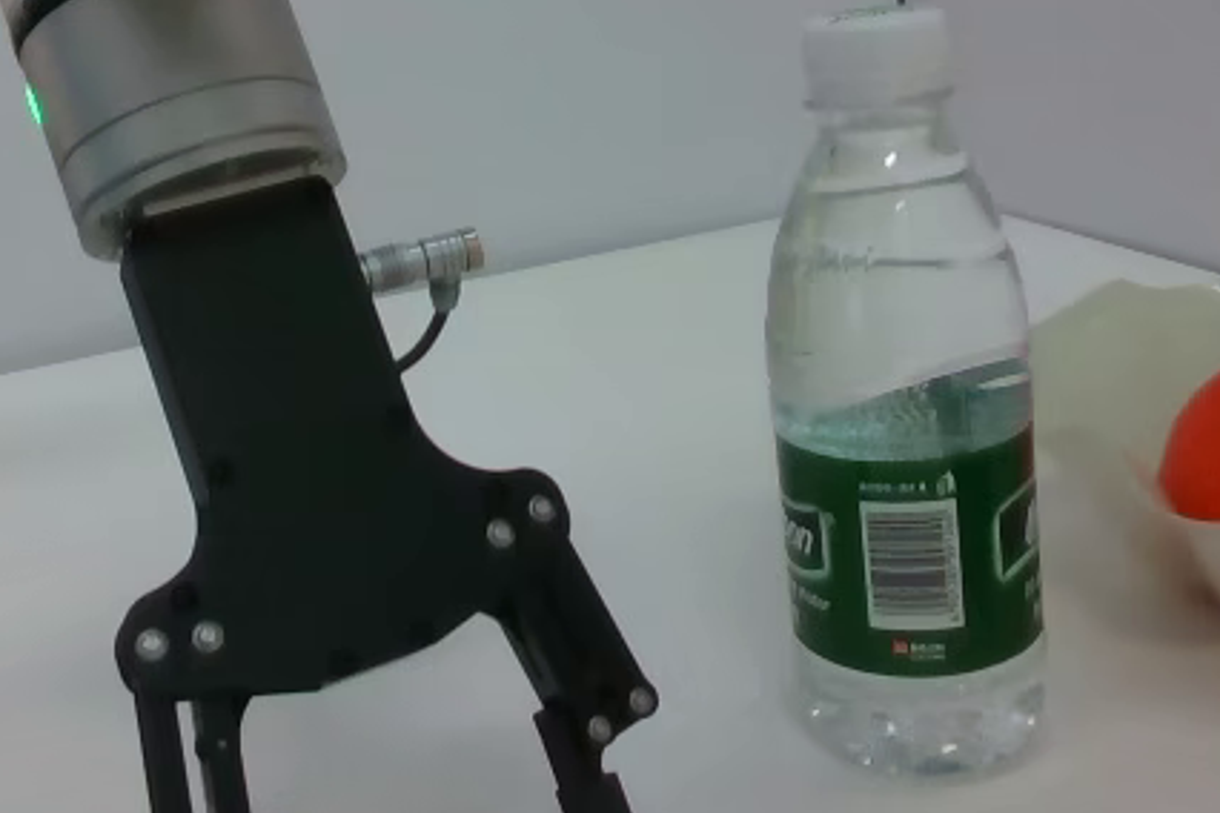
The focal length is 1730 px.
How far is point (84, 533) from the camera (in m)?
0.634
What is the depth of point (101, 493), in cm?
67.3
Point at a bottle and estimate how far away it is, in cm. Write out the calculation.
Location: (894, 333)
Edges: (875, 13), (926, 775)
Size in pixels = √((926 - 875)² + (775 - 13)²) = 764 px
Actual size ≈ 17.7 cm
Distance = focal length × actual size / size in pixels = 1730 × 17.7 / 764 = 40.1 cm
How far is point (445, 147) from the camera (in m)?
0.917
